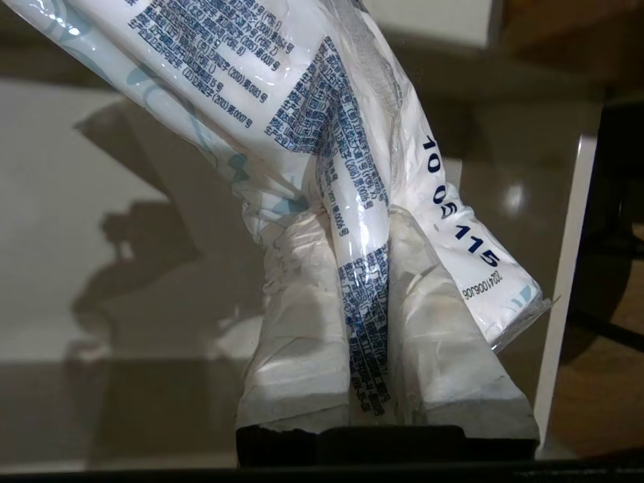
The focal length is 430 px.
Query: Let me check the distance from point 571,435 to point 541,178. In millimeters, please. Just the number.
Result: 1046
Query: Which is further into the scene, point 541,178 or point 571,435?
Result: point 571,435
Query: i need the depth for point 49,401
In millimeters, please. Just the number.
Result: 393
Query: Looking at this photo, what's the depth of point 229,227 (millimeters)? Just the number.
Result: 413
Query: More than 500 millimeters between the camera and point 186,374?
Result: No.
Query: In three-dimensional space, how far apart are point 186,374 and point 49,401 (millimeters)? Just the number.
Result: 122
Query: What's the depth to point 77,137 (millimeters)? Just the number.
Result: 370
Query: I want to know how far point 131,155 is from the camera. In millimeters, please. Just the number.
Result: 382
